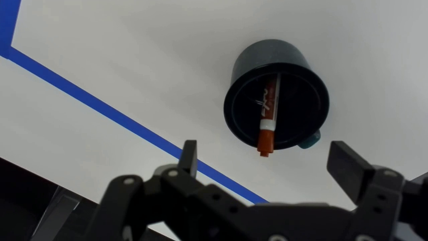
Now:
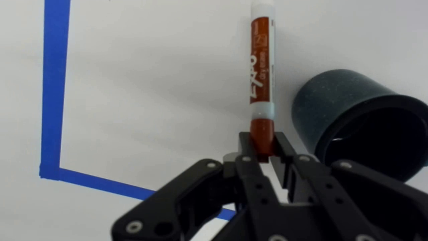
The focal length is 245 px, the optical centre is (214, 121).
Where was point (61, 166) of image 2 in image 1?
[12, 45]
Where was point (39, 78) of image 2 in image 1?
out of view
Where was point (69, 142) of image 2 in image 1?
[24, 23]
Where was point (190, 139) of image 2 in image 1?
[140, 59]
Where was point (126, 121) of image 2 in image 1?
[83, 20]
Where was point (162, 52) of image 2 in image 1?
out of view
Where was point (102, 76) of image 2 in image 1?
out of view
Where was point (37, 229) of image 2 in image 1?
out of view
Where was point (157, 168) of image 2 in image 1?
[104, 78]
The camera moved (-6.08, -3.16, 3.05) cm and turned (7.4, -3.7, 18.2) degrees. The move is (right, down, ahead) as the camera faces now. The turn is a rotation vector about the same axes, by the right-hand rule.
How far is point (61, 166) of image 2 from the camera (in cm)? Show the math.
Same point in image 1: (12, 45)
Lens distortion: small
Without the rotation = (12, 45) rotated by (-7.4, 3.7, -18.2) degrees = (32, 140)
Shift in x = 32 - 61 = -29 px
Pixels from centre = 32 - 214 = -182 px
Depth = (focal length * move right - pixels from centre * move ahead) / shift = (245 * (-6.08) - (-182) * 3.05) / (-29) = (-1489.6 - (-555.1)) / (-29) = -934.5 / (-29) = 32.2 cm
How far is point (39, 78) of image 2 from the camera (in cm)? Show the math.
Same point in image 1: out of view, so can't triangulate
Estimated depth: about 27.1 cm
